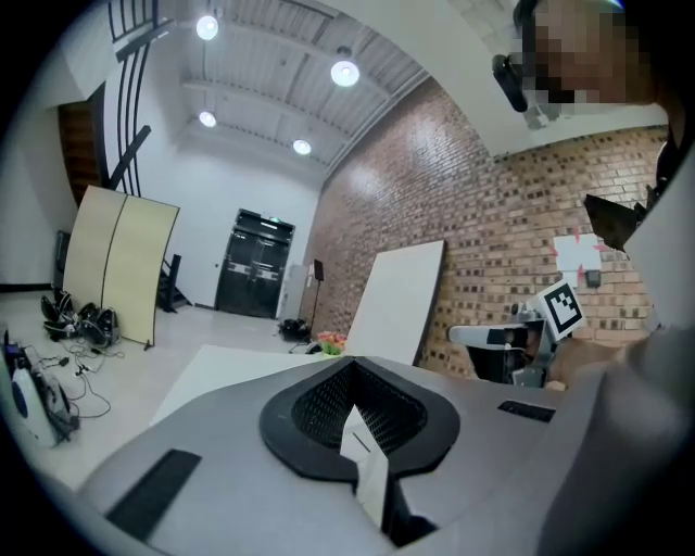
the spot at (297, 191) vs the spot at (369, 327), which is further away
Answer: The spot at (297, 191).
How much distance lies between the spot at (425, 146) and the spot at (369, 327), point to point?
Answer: About 2.36 metres.
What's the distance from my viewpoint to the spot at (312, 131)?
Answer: About 4.23 metres.
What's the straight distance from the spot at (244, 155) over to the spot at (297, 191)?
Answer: About 2.30 metres.
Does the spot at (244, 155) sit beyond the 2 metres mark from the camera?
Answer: Yes.
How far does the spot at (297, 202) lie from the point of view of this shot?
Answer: About 5.48 metres.
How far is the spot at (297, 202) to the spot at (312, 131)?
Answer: About 2.46 metres.
